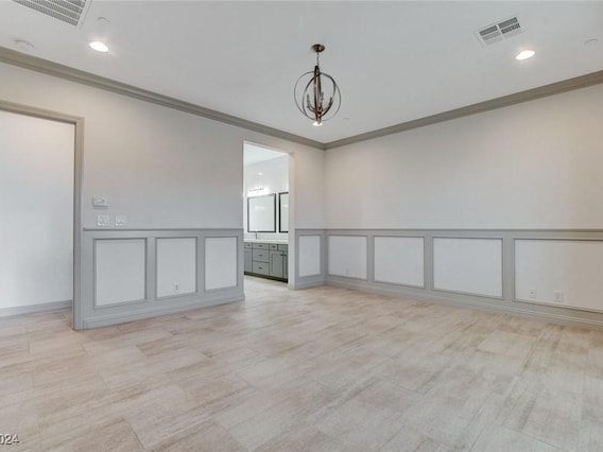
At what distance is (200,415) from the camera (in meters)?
1.90

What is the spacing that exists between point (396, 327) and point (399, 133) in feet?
10.6

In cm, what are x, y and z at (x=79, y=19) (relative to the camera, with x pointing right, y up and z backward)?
(-184, 171, -255)

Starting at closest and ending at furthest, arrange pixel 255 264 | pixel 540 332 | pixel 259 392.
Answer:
pixel 259 392
pixel 540 332
pixel 255 264

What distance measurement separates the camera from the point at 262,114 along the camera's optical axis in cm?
467

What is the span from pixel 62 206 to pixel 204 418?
4.19 metres

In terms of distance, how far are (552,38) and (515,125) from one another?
1389mm

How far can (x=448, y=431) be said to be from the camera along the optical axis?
1770 millimetres

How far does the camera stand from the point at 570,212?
3.67 metres

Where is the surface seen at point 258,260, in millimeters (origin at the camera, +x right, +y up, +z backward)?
(-998, -800, -7197)

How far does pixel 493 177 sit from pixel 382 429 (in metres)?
3.73

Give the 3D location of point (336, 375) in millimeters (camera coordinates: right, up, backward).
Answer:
(268, -1162, -2425)

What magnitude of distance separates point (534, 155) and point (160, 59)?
449 centimetres

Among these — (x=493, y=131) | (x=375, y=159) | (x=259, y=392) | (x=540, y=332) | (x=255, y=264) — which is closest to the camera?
(x=259, y=392)

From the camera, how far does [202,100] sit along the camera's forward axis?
417 cm

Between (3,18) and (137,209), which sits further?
(137,209)

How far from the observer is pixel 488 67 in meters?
3.33

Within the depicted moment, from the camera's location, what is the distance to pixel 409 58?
3156 mm

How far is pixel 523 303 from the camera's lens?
3.98 meters

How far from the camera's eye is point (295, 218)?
5.84 m

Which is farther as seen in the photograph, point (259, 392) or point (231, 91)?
point (231, 91)

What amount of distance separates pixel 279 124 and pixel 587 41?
3752 mm

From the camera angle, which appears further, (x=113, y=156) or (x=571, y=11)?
(x=113, y=156)
